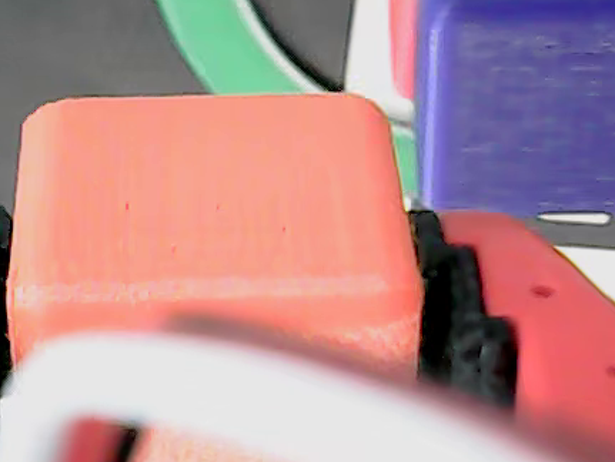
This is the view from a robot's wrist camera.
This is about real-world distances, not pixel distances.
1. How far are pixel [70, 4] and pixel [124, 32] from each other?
Approximately 12 mm.
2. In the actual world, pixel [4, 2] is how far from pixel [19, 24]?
Approximately 5 mm.
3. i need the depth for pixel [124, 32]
Approximately 195 mm.
